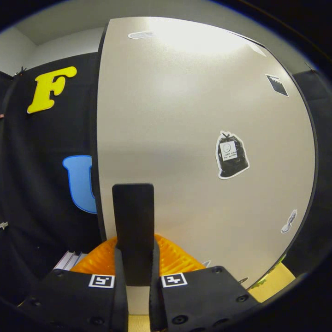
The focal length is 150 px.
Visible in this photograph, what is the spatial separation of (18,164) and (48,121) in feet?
1.011

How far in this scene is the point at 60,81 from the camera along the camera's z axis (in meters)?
0.477

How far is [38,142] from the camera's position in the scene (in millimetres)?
505

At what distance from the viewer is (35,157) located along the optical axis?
505 millimetres

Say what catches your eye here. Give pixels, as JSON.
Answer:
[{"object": "shoe cabinet door", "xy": [190, 119]}]

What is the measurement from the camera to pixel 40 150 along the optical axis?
1.672ft

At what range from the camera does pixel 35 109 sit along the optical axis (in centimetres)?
47.3

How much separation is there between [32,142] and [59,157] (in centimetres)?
20.8

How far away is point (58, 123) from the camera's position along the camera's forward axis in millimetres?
524

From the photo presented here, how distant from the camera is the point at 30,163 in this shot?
0.493 m

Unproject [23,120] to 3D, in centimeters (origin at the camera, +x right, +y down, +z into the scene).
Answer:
(-74.5, -29.8, 47.8)

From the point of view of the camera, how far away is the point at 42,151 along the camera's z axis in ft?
1.678

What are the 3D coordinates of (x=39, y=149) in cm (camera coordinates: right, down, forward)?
(-58.9, -9.2, 50.9)

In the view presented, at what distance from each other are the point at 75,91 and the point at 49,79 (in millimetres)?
217

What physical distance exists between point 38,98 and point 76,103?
25.8cm
